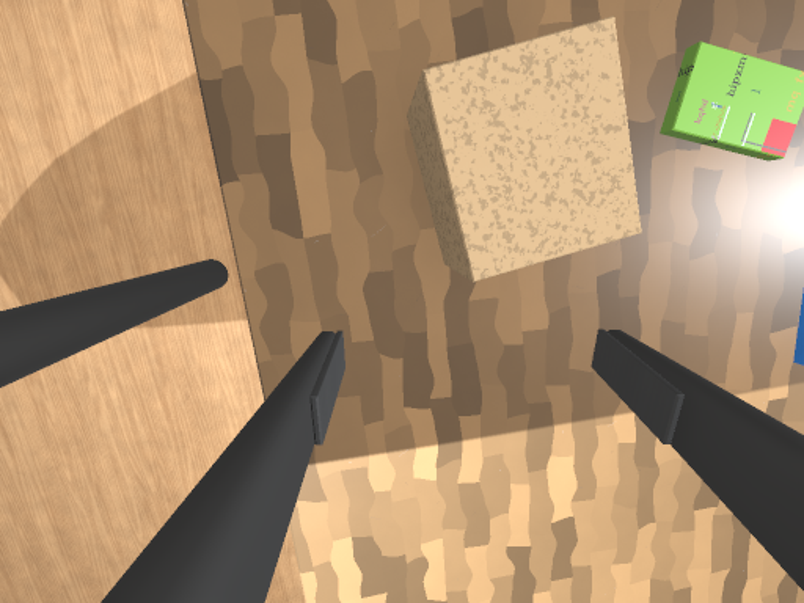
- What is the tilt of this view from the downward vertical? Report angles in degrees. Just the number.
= 13
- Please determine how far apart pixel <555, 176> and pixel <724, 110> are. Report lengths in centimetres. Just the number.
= 16.2
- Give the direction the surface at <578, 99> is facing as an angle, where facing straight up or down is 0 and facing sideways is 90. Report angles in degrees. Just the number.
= 0
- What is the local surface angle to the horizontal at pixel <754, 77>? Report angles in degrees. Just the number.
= 0
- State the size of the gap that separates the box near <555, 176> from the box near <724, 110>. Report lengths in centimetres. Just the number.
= 7.4
